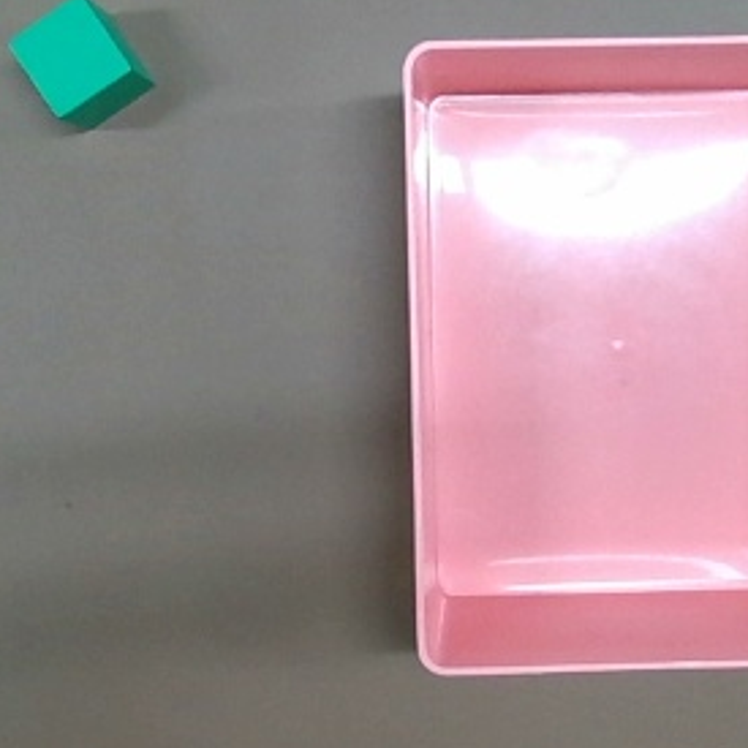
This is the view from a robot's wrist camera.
<question>teleop here, will the green cube fit between the pads at 9cm open? Reply YES or NO.</question>
<answer>YES</answer>
